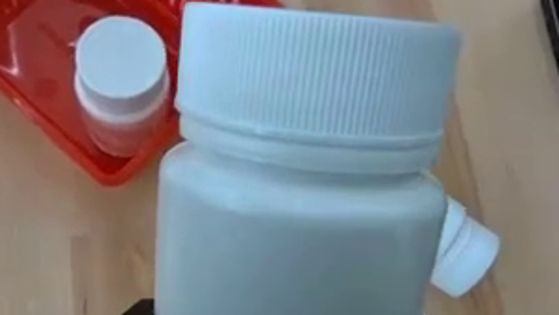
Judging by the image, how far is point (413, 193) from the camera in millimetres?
73

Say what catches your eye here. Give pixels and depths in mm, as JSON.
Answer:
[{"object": "unlabeled pill bottle", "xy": [298, 256], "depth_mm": 68}]

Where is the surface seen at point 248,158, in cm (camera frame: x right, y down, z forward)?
(-0.4, 0.0, 7.0)

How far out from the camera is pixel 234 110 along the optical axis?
69mm

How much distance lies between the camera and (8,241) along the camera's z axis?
0.272 meters

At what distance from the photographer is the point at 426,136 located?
2.87 inches

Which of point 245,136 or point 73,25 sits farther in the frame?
point 73,25

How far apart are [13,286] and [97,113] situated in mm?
94

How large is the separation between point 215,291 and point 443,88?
36mm

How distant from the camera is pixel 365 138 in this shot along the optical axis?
0.225 feet

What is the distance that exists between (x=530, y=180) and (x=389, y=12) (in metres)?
0.119

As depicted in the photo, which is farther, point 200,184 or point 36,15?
point 36,15

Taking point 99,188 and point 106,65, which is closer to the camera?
point 106,65

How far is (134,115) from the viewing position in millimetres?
246

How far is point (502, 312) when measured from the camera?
0.309 m

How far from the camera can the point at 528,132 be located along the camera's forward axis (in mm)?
345

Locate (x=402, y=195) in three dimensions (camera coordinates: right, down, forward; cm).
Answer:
(1.4, 0.5, 7.2)
